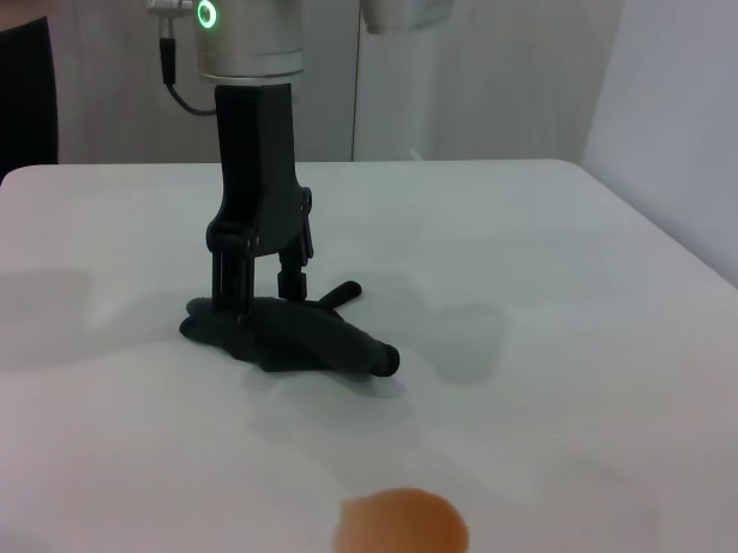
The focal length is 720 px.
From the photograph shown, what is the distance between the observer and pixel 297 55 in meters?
0.36

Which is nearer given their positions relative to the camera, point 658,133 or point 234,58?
point 234,58

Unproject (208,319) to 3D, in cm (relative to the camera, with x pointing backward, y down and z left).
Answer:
(-45.9, 2.7, 10.1)

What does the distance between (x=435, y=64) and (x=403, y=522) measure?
0.95 m

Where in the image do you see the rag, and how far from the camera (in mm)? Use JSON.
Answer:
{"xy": [310, 343], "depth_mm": 439}

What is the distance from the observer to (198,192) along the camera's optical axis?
66.0cm

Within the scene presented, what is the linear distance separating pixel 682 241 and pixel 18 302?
0.56 metres

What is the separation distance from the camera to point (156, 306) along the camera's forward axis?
501mm

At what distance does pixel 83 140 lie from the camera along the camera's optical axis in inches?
57.45

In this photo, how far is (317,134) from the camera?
145.6 cm

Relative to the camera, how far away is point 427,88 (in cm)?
120.7

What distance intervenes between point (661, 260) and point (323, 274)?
29.9cm

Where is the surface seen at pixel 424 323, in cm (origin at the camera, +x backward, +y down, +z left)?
(-51.4, 3.3, -3.9)

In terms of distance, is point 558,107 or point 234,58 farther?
point 558,107

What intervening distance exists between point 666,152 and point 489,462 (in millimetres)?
423

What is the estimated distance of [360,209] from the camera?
2.177ft

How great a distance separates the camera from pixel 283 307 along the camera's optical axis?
0.44 m

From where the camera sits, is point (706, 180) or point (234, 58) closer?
point (234, 58)
